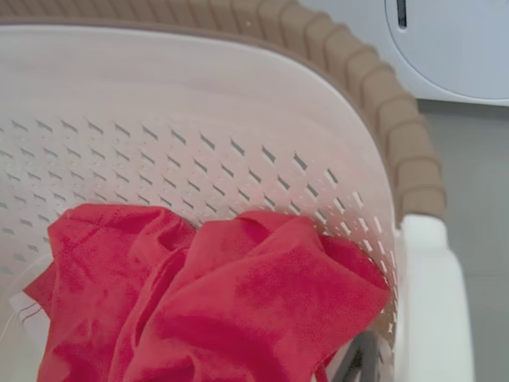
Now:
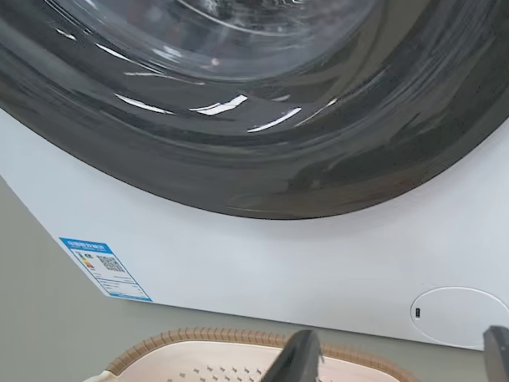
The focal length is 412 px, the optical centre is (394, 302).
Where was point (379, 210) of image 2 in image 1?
out of view
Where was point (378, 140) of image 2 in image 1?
out of view
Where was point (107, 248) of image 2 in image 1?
out of view
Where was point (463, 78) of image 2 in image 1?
out of view
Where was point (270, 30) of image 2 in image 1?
out of view
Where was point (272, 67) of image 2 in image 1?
out of view
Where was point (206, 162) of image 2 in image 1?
out of view
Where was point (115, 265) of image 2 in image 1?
out of view
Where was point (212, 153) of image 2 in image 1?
out of view
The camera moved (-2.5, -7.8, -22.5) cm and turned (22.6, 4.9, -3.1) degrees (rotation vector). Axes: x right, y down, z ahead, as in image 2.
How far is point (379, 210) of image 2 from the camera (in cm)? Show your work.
Same point in image 1: out of view, so can't triangulate
Estimated depth ≈ 34.6 cm
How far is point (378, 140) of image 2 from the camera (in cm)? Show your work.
Same point in image 1: out of view, so can't triangulate
Estimated depth ≈ 27.7 cm
